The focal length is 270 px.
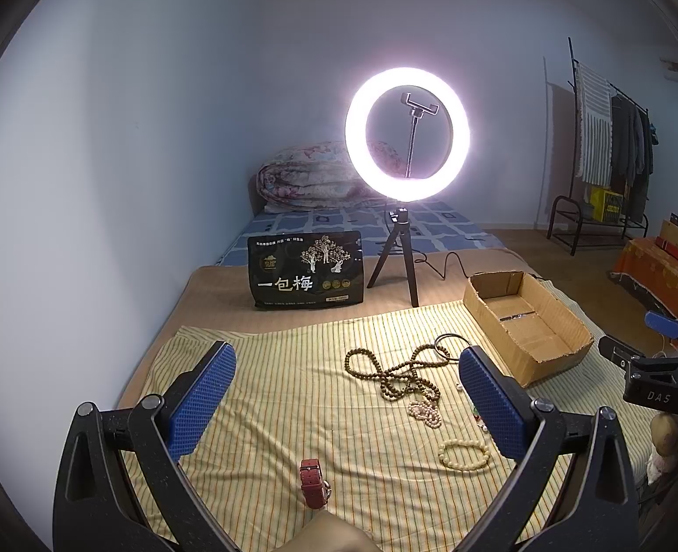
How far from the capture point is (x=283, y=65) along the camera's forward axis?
49.68 inches

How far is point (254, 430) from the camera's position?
1.014 feet

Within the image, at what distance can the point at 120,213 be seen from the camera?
37.6 cm

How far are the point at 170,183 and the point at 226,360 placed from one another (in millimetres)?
642

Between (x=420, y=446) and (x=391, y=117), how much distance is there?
1739 millimetres

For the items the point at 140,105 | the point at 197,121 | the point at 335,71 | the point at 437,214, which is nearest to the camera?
the point at 140,105

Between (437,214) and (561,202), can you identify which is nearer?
(437,214)

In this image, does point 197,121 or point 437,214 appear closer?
point 197,121

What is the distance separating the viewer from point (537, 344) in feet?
1.282

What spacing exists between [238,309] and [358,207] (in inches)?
35.19

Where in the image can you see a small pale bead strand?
[425,413]

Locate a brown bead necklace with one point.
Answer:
(388, 374)

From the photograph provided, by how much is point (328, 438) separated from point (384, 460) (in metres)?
0.077

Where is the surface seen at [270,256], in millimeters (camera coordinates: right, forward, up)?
(-139, 537, 39)

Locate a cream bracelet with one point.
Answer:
(464, 455)

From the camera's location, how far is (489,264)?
2.271 ft

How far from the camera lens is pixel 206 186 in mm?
762

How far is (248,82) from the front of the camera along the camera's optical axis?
1.070 meters

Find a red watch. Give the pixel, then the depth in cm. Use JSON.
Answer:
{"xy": [313, 482], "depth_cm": 21.0}

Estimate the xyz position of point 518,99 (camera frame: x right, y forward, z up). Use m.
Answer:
(1.348, 1.378, 1.323)

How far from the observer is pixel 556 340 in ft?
1.264
